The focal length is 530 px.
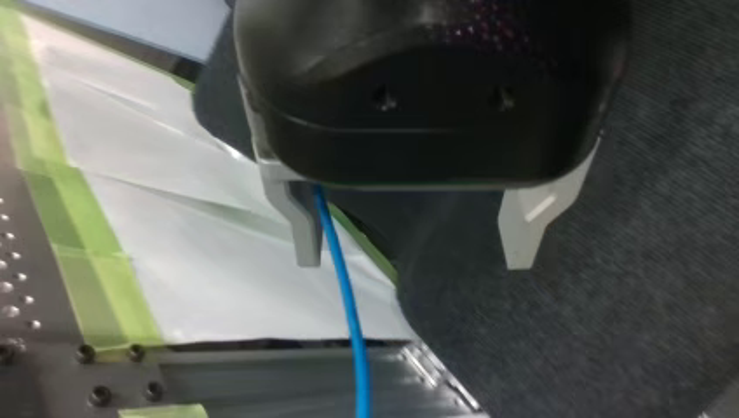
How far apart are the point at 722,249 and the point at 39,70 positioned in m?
0.694

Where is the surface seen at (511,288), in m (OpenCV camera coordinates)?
(0.133, 0.061, 0.518)

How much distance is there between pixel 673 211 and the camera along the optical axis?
44.5 centimetres

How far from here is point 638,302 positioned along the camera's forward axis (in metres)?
0.463

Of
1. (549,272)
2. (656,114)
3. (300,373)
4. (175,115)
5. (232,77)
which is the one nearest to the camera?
(300,373)

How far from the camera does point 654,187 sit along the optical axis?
0.453 m

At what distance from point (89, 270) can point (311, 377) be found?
176 mm

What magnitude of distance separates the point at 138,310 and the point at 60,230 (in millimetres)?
86

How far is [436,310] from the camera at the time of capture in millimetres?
562

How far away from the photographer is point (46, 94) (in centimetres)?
54.4

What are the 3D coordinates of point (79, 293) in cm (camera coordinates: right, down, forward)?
(-18.5, 4.2, 33.2)

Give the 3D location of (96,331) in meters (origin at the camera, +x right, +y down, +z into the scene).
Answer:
(-0.164, 0.063, 0.313)

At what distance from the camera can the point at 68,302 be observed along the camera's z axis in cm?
32.0

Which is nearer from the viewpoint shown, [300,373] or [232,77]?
[300,373]

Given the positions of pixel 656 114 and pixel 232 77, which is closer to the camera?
pixel 656 114

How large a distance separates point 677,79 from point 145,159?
1.682 ft

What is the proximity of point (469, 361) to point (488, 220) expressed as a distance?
5.64 inches

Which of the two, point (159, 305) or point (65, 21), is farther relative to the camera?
point (65, 21)

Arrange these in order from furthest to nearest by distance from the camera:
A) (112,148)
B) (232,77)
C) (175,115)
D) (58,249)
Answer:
1. (232,77)
2. (175,115)
3. (112,148)
4. (58,249)

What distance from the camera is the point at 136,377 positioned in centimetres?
30.2

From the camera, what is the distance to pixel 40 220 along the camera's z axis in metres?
0.369

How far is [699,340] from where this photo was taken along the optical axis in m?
0.441

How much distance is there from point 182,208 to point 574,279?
0.377 meters
